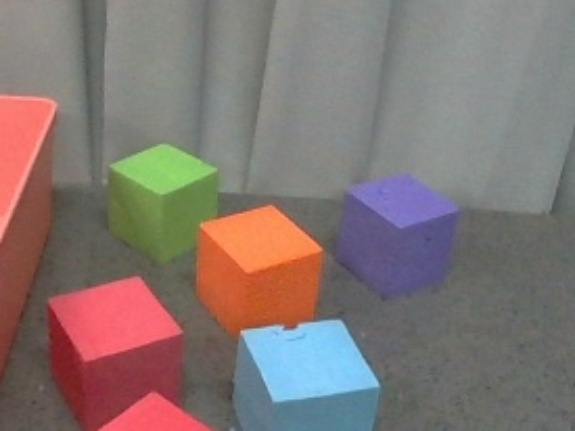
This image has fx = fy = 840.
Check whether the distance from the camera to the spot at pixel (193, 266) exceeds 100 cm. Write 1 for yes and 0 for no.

0

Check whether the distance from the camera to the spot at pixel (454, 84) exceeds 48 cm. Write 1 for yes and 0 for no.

1

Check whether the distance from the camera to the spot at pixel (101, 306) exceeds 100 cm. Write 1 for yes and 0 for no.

0

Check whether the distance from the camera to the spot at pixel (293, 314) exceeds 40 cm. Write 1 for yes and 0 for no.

1

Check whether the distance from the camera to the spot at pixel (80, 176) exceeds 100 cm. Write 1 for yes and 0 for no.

0

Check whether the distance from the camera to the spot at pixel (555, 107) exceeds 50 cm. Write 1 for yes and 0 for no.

1

